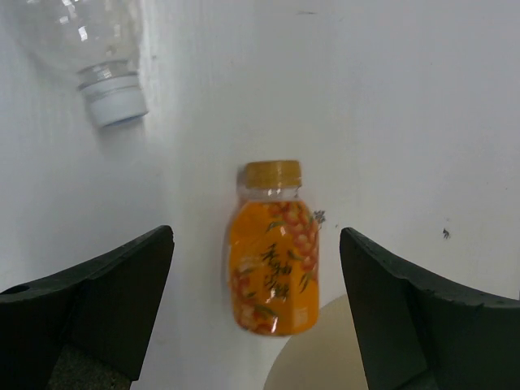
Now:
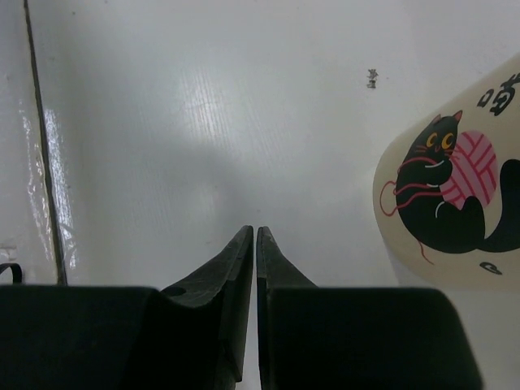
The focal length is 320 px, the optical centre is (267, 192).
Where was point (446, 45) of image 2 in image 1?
[427, 176]
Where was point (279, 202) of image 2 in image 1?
out of view
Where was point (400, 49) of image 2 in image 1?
[368, 179]
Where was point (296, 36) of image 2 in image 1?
[215, 147]
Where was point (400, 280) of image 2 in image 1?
out of view
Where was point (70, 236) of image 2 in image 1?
out of view
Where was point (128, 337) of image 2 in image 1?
on the gripper
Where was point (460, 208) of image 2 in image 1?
out of view
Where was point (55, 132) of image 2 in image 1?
out of view
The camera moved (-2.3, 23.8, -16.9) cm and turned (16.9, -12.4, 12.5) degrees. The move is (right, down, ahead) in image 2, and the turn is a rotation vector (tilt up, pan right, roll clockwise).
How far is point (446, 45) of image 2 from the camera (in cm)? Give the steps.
In image 1: (427, 176)
Lens distortion: small
Corrected for the turn = (427, 176) rotated by (-16.9, 12.4, -12.5) degrees = (531, 227)
Parallax in y = 227 - 45 = 182 px
Pixels from centre = 227 - 192 = 35 px
Depth = (focal length * move down - pixels from centre * move ahead) / parallax = (320 * 23.8 - 35 * (-16.9)) / 182 = (7616 - (-591.5)) / 182 = 8207.5 / 182 = 45.1 cm
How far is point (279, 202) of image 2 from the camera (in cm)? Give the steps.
In image 1: out of view, so can't triangulate
Depth: about 35.2 cm
